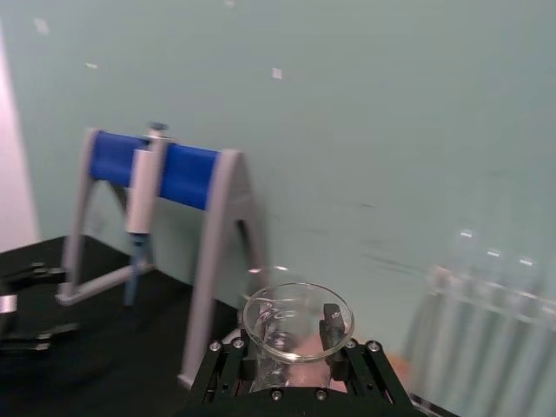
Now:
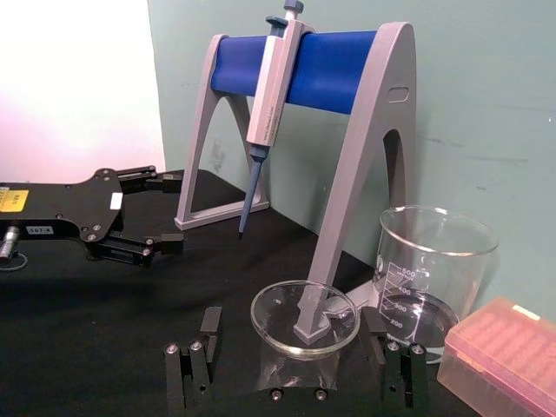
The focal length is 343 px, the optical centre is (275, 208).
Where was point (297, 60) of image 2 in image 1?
[165, 165]
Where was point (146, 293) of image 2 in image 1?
[37, 378]
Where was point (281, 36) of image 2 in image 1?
[149, 150]
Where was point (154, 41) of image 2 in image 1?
[16, 107]
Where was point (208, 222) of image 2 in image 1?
[95, 294]
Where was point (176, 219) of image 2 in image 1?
[62, 295]
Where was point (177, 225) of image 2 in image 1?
[63, 302]
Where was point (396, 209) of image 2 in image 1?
[252, 271]
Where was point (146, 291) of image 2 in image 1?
[37, 376]
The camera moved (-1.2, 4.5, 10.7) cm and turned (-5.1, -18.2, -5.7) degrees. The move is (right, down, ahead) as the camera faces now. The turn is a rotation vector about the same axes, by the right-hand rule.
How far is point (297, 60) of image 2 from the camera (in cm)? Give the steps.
In image 1: (165, 165)
Lens distortion: small
Corrected for the turn = (165, 165) rotated by (5.1, 18.2, 5.7) degrees = (283, 131)
Disparity in y = 131 - 60 = 71 px
Pixels from centre = 131 - 208 = -77 px
Depth = (focal length · move down - pixels from centre · move ahead) / disparity = (343 · 4.5 - (-77) · 10.7) / 71 = (1543.5 - (-823.9)) / 71 = 2367.4 / 71 = 33.3 cm
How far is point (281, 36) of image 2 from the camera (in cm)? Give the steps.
In image 1: (149, 150)
Lens distortion: small
Corrected for the turn = (149, 150) rotated by (5.1, 18.2, 5.7) degrees = (269, 116)
Disparity in y = 116 - 36 = 80 px
Pixels from centre = 116 - 208 = -92 px
Depth = (focal length · move down - pixels from centre · move ahead) / disparity = (343 · 4.5 - (-92) · 10.7) / 80 = (1543.5 - (-984.4)) / 80 = 2527.9 / 80 = 31.6 cm
